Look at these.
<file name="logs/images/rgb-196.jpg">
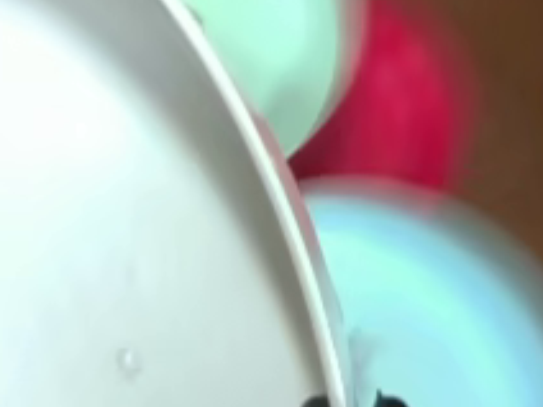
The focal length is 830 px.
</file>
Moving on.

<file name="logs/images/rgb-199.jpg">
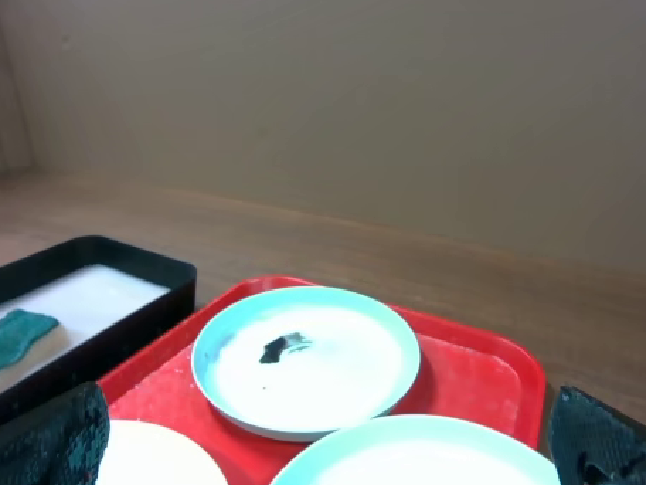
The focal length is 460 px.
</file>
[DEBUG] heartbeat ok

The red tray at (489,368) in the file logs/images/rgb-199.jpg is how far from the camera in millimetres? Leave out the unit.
387
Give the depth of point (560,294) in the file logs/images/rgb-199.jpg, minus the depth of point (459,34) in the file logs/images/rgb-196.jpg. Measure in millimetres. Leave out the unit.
84
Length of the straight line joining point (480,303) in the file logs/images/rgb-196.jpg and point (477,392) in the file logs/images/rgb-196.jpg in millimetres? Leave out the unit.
37
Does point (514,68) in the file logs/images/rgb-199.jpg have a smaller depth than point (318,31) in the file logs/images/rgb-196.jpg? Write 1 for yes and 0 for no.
0
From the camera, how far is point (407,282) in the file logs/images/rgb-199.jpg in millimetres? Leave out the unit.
519
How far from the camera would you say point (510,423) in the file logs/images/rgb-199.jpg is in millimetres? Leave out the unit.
333
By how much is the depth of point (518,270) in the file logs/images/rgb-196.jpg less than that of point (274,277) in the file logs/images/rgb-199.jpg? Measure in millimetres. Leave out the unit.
129
